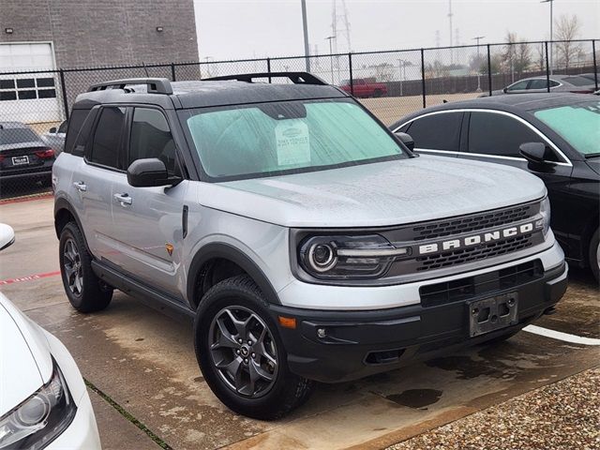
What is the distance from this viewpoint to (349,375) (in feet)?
12.0

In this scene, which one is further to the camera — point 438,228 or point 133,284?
point 133,284

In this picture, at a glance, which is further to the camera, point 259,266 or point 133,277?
point 133,277

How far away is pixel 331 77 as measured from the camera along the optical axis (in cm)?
2162

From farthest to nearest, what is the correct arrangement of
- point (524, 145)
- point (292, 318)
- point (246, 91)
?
point (524, 145) → point (246, 91) → point (292, 318)

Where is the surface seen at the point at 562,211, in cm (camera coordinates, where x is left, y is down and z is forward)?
(-212, -11, 603)

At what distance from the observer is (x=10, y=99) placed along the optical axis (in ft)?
113

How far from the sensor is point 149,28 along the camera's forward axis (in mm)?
37656

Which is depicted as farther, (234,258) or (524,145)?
(524,145)

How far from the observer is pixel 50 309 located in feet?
22.0

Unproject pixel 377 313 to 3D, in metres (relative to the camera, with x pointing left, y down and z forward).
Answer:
(-0.37, 0.42, 3.55)

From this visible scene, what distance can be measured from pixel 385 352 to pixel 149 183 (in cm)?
180

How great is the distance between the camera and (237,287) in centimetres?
396

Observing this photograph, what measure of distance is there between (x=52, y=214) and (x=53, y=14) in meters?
25.8

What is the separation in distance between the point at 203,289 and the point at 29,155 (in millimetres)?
12057

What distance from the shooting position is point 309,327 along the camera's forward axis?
11.7 feet

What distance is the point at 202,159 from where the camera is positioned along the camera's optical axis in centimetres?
461

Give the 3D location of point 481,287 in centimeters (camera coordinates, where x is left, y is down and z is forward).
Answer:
(-93, 32, 384)

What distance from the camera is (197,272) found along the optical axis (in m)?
4.39

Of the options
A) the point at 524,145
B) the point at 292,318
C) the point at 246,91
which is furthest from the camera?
the point at 524,145

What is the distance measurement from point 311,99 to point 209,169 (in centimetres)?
110

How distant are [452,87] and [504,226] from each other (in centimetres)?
2641

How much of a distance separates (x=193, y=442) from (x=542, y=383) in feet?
6.57
